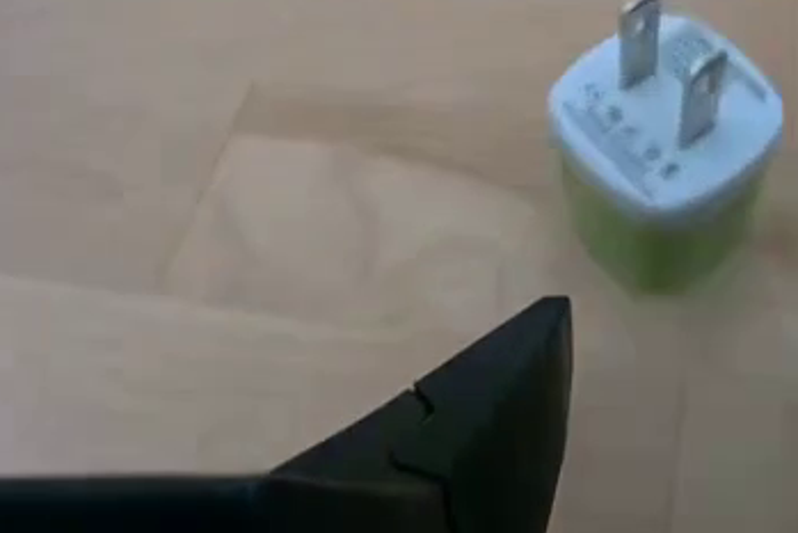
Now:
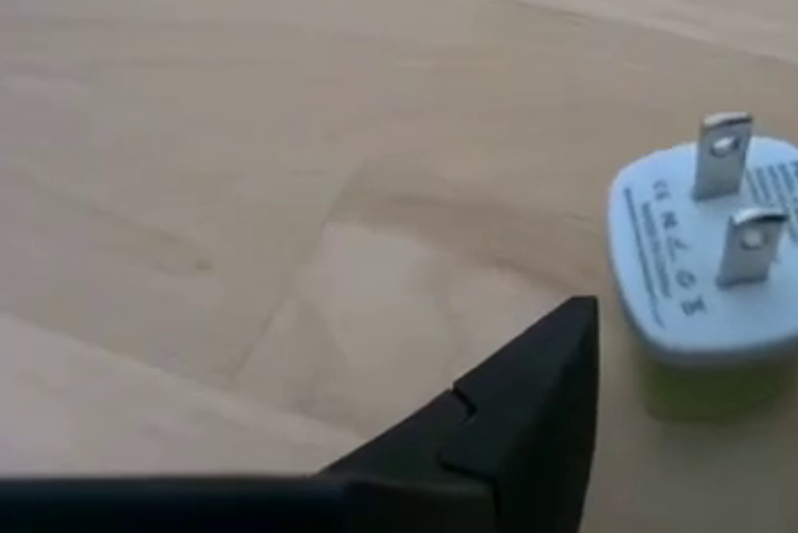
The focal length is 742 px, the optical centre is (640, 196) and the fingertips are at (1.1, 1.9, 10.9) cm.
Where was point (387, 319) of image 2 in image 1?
[300, 215]
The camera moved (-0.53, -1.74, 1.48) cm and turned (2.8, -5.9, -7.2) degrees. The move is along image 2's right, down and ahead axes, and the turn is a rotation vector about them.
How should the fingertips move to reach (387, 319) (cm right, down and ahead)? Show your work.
In image 1: (300, 215)
Lens distortion: small
Without the rotation = (300, 215) rotated by (-2.8, 5.9, 7.2) degrees = (386, 213)
Disparity in y = 213 − 319 = -106 px
Pixels from centre = 213 − 196 = 17 px
Depth = (focal length × move down − pixels from centre × move ahead) ÷ disparity = (742 × (-1.74) − 17 × 1.48) ÷ (-106) = (-1291.08 − 25.16) ÷ (-106) = -1316.24 ÷ (-106) = 12.4 cm
Right of the camera = (x − centre x) × depth ÷ focal length = (387 − 640) × 12.4 ÷ 742 = -4.2 cm
Down from the camera = (y − centre y) × depth ÷ focal length = (319 − 196) × 12.4 ÷ 742 = 2.1 cm
Offset = (right, down, depth) − fingertips = (-4.2, 2.1, 12.4) − (1.1, 1.9, 10.9) = (-5.3, 0.2, 1.5) cm
Between the fingers? no
